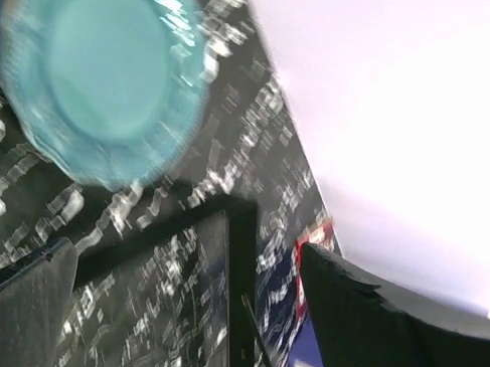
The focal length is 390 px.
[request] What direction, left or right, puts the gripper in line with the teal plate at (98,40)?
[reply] Left, as far as I can tell.
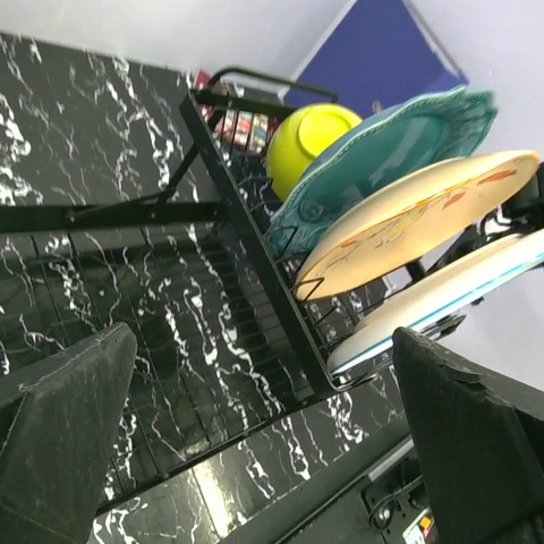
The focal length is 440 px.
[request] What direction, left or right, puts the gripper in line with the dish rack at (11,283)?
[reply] Left, as far as I can tell.
